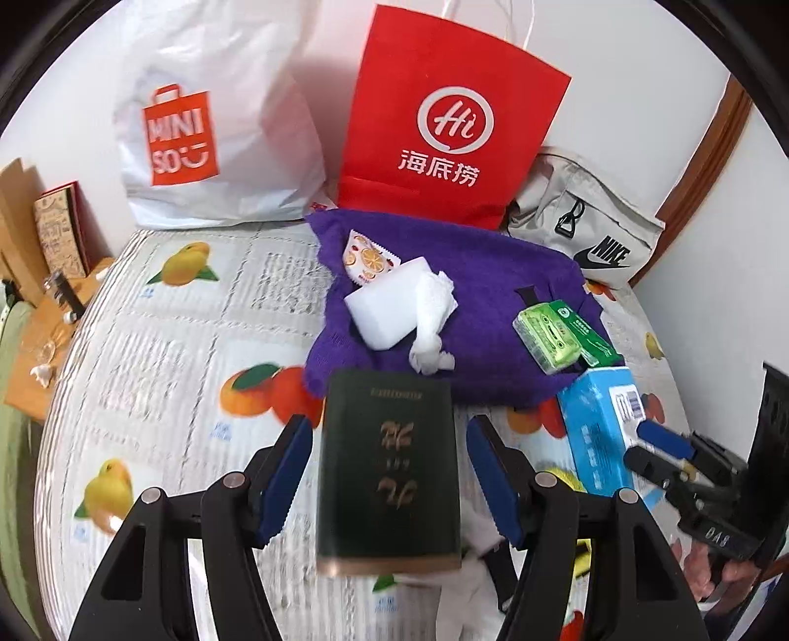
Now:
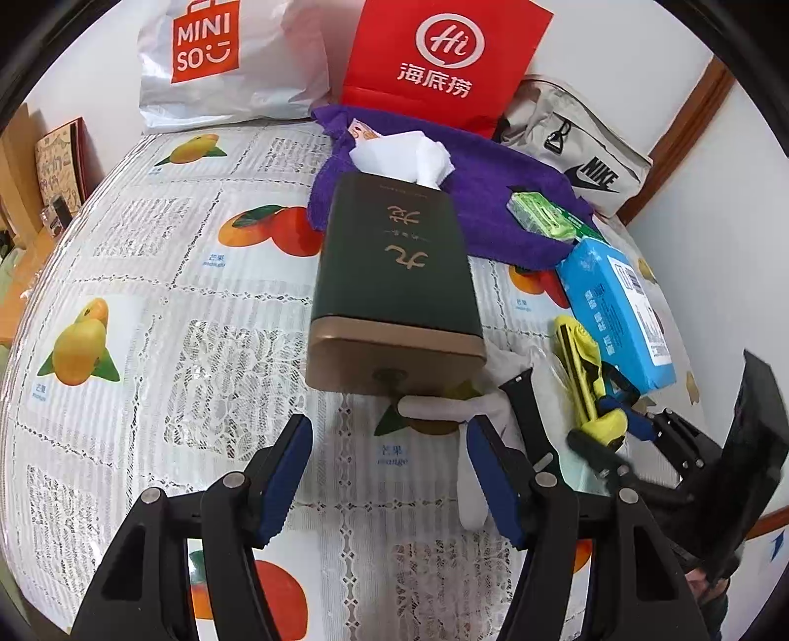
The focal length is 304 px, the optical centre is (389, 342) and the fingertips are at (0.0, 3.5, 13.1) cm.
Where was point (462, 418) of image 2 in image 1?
[444, 583]
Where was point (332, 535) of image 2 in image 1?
out of view
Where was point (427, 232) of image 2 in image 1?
[418, 454]
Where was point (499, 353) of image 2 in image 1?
[481, 525]
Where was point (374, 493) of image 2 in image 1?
[372, 629]
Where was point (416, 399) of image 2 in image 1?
[405, 574]
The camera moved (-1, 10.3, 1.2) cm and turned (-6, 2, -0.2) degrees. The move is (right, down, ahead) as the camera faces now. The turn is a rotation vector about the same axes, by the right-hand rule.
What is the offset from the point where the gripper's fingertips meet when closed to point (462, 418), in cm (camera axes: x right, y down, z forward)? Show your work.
Same point in image 1: (444, 583)
Lens distortion: too large to triangulate
Estimated depth ≈ 16.5 cm
Right of the camera ≈ 4.1 cm
Down from the camera ≈ 4.3 cm
From the fingertips = (right, down, depth) − fingertips = (4.1, 4.3, 16.5) − (0.0, 3.5, 13.1) = (4.1, 0.8, 3.4) cm
If I closed now, would that point be between the fingertips? no
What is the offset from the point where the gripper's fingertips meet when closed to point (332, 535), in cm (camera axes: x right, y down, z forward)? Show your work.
Same point in image 1: out of view, so can't triangulate
Estimated depth ≈ 12.9 cm
Right of the camera ≈ -2.9 cm
Down from the camera ≈ 9.7 cm
From the fingertips = (right, down, depth) − fingertips = (-2.9, 9.7, 12.9) − (0.0, 3.5, 13.1) = (-2.9, 6.2, -0.2) cm
If I closed now, would that point be between the fingertips? no
